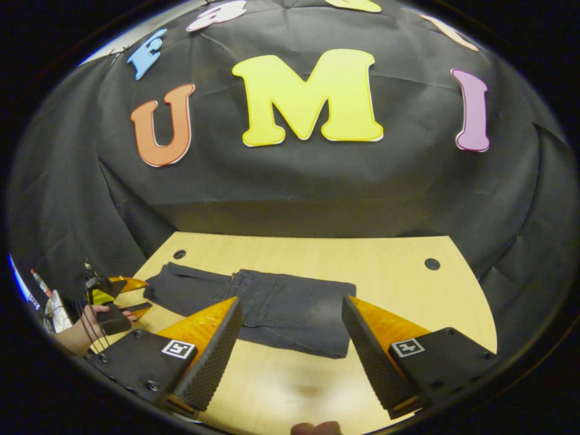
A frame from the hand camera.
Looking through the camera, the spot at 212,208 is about 626 mm away.
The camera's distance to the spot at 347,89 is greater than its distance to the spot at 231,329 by 246 mm.
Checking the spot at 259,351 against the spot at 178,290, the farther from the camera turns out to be the spot at 178,290.
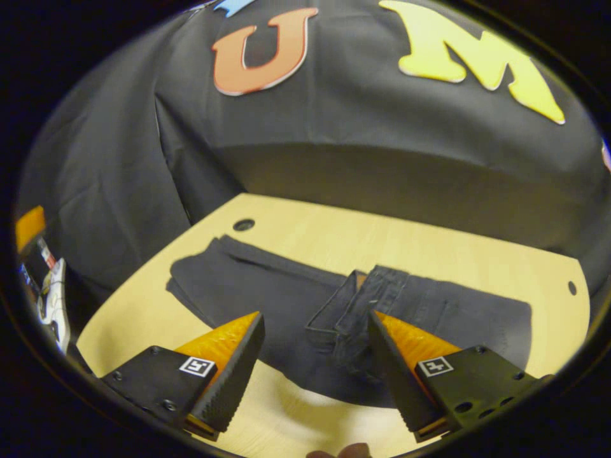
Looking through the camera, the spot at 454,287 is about 230 mm away.
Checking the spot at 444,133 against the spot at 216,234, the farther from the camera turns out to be the spot at 216,234.
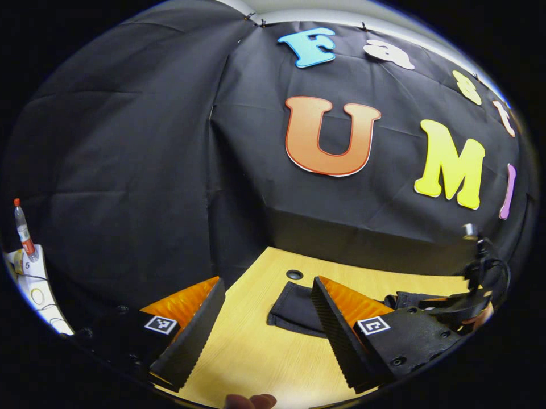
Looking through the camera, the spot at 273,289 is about 444 mm away.
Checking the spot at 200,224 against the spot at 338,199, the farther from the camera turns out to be the spot at 200,224.
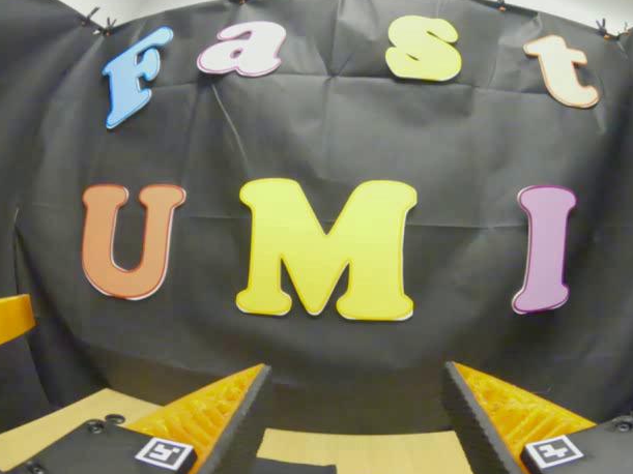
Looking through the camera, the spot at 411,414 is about 592 mm away.
